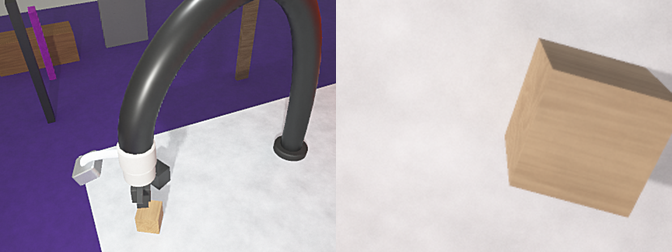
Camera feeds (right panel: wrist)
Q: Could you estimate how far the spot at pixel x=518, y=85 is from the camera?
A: ~0.243 m
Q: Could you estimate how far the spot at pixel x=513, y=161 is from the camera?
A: ~0.212 m
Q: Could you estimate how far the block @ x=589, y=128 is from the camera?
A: ~0.197 m
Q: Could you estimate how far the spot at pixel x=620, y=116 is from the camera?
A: ~0.196 m
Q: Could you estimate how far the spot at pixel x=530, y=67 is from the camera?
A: ~0.236 m
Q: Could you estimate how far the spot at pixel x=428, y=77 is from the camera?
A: ~0.240 m
